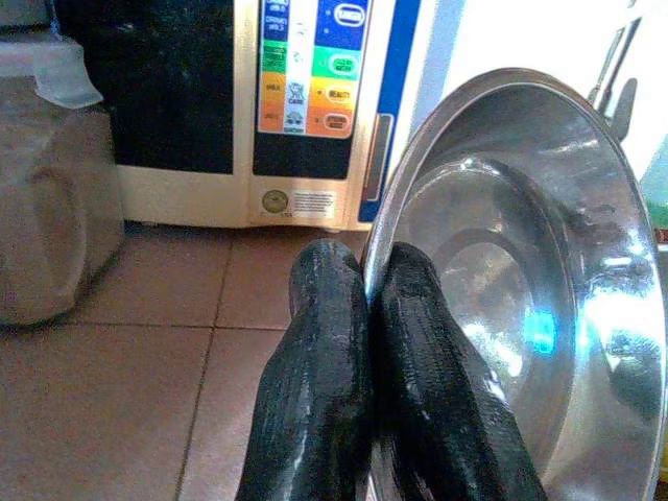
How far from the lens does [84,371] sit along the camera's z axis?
0.216 metres

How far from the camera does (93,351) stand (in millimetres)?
228

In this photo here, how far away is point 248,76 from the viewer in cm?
27.3

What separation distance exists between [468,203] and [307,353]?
0.377 ft

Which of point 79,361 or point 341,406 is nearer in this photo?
point 341,406

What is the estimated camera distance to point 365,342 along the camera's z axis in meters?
0.067

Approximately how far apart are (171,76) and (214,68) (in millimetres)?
28

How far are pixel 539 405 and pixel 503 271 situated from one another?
0.060 metres

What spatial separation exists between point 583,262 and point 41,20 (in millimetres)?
306

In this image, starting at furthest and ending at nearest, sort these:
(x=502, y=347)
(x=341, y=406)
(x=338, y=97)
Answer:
(x=338, y=97), (x=502, y=347), (x=341, y=406)

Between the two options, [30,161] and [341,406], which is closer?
[341,406]

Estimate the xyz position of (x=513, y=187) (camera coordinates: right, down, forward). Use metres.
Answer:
(0.071, -0.026, 0.171)

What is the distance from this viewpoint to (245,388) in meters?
0.222

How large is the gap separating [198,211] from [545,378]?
249 millimetres

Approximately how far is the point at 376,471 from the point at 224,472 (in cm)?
13.1

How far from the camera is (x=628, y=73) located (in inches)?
19.12

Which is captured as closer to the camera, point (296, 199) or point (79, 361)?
point (79, 361)

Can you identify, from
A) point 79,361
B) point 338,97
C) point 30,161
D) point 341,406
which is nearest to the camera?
point 341,406

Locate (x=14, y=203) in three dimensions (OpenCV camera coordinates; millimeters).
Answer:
(-150, -22, 192)

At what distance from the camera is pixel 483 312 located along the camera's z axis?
0.165 metres

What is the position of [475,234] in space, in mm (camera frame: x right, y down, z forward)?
(53, -6, 163)

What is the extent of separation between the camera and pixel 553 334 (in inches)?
7.34

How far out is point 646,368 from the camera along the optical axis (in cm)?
17.3
